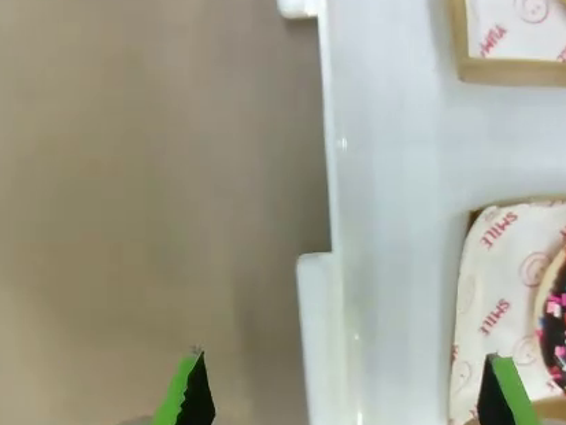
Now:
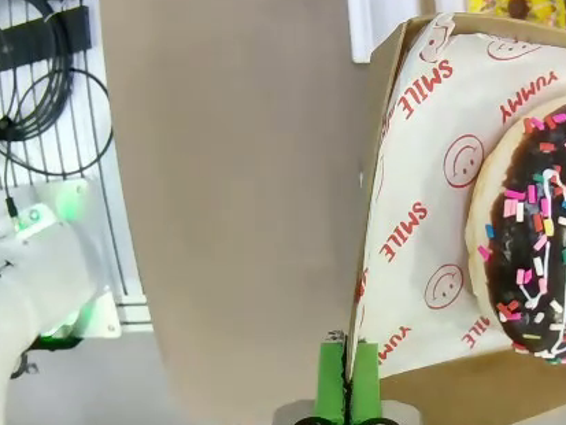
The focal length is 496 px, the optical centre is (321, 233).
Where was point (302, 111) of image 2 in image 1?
[183, 128]
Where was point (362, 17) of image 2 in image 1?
out of view
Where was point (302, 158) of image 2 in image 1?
[185, 223]
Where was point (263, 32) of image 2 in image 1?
out of view
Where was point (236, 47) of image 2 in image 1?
[67, 9]
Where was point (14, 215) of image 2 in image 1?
out of view
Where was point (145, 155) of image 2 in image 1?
out of view
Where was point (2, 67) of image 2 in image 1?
out of view
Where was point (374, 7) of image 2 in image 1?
out of view
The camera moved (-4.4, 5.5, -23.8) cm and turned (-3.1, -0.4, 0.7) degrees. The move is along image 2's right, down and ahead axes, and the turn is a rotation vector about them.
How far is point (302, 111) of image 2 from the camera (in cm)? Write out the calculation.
Match in image 1: (183, 128)
Lens distortion: too large to triangulate
Depth ≈ 45.3 cm
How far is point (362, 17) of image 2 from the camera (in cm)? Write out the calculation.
Match in image 1: out of view, so can't triangulate
Depth ≈ 39.9 cm
